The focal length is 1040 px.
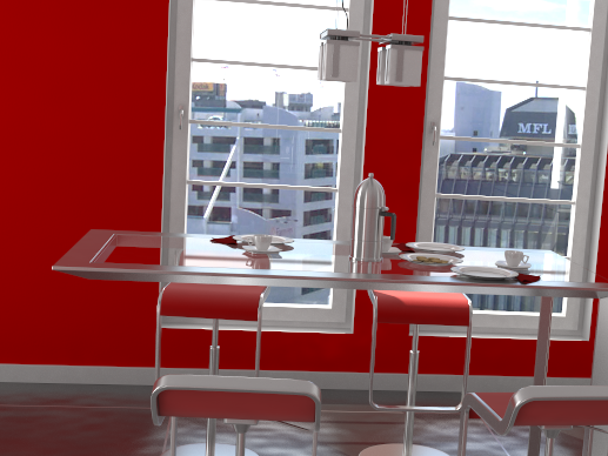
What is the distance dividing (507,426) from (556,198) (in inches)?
127

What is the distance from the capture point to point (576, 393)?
8.22ft

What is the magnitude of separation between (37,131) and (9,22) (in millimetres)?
523

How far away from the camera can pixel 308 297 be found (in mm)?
5565

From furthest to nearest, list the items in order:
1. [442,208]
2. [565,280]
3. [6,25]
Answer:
[442,208], [6,25], [565,280]

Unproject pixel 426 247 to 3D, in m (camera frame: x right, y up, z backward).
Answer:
(0.45, -0.07, -3.79)

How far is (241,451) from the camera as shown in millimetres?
2717

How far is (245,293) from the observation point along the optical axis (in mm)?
4127

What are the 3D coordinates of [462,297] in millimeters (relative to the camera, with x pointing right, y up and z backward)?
(654, -288, -4252)

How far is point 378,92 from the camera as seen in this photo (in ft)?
17.5

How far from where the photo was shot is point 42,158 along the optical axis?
207 inches

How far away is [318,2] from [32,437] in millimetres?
2518

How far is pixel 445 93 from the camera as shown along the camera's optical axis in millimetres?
5470

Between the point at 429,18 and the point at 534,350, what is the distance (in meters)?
1.85

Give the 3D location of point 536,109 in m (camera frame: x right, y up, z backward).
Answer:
(1.25, 0.63, -5.51)

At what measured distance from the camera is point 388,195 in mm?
5393

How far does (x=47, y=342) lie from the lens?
538 centimetres

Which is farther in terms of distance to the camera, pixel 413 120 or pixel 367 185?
pixel 413 120

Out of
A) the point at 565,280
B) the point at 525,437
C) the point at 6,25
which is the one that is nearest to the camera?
the point at 565,280

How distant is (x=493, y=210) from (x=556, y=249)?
1.39 ft

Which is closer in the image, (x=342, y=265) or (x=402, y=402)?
(x=342, y=265)

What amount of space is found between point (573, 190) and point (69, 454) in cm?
293

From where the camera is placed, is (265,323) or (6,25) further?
(265,323)
